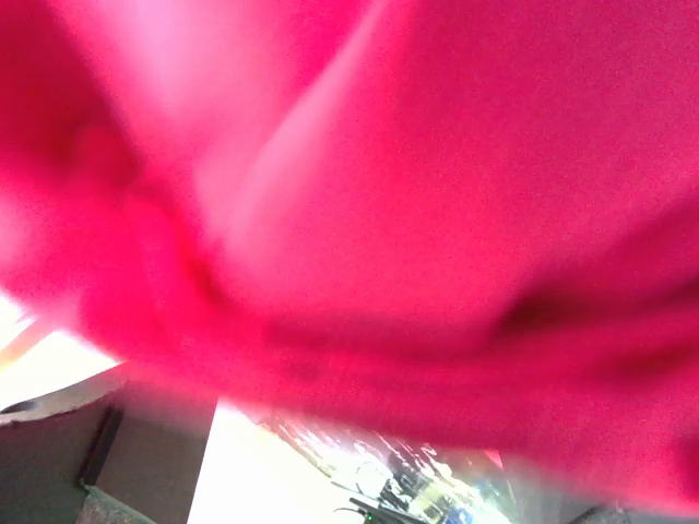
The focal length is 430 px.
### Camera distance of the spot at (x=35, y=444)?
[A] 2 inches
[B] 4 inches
A

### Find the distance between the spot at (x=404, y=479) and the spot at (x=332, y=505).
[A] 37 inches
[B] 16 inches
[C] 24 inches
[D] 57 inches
C

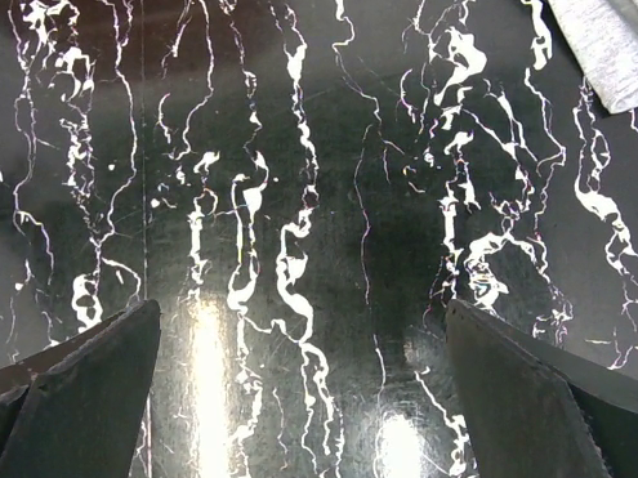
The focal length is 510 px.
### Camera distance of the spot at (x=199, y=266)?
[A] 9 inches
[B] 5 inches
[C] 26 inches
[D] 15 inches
D

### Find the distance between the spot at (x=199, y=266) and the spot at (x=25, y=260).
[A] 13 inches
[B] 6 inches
B

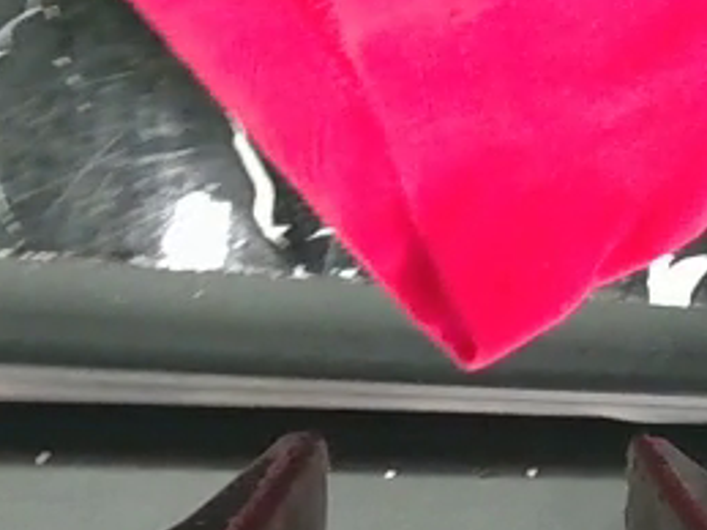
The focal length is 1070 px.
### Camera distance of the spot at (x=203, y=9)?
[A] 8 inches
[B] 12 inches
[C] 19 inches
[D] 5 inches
D

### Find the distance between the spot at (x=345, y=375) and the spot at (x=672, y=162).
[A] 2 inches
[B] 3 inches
B

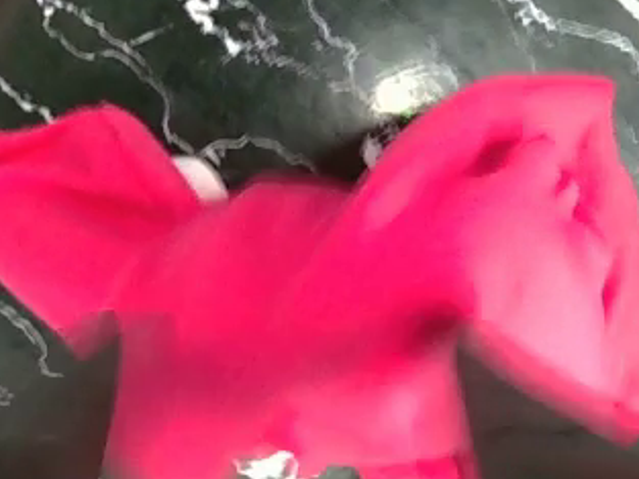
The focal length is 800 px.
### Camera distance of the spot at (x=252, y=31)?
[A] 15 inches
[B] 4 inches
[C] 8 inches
A

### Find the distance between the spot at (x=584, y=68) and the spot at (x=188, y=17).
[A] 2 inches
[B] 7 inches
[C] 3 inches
B

